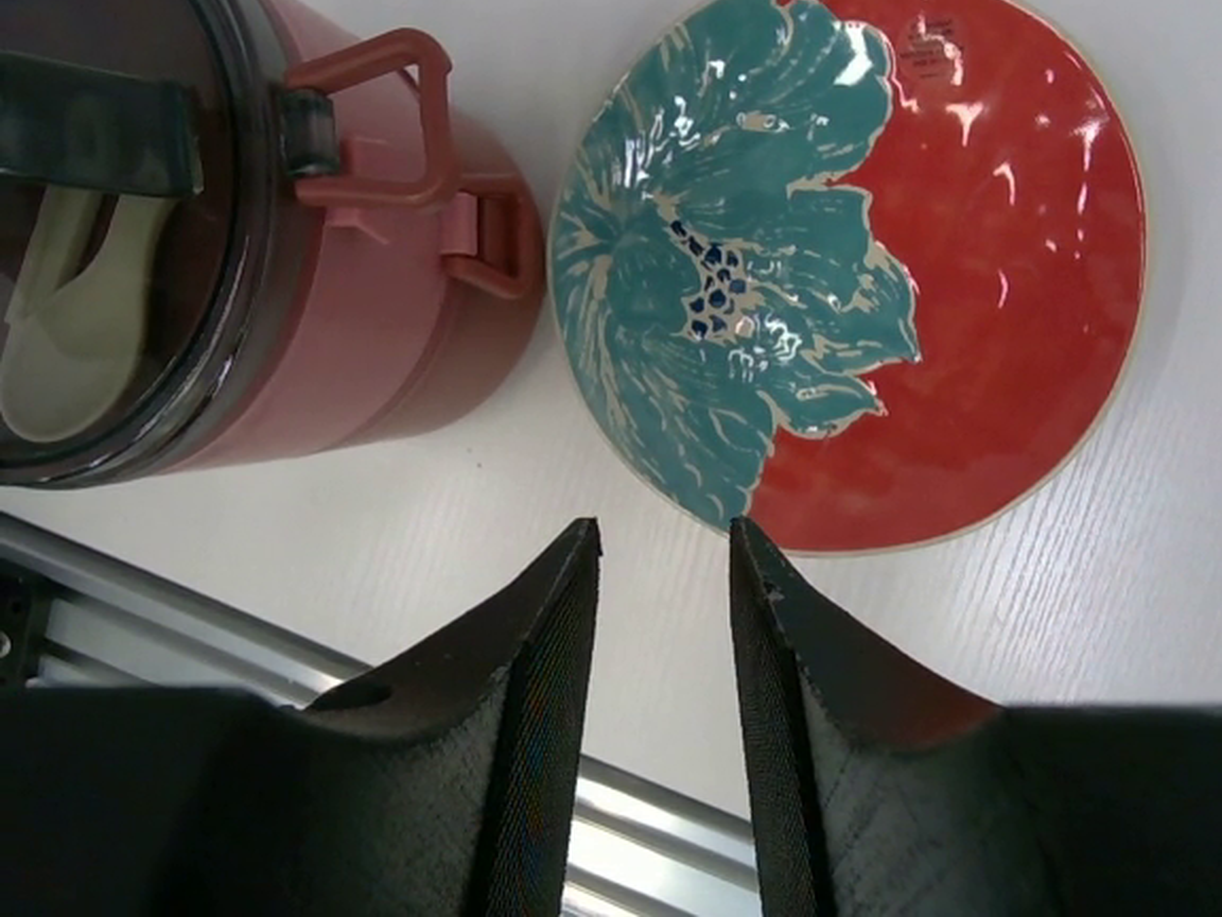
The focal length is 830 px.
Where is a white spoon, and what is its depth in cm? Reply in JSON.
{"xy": [68, 364], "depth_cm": 19.9}
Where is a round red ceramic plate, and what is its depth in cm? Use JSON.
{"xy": [851, 221], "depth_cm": 31.3}
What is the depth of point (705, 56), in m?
0.312
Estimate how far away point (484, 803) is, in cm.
6.0
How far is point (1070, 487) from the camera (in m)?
0.309
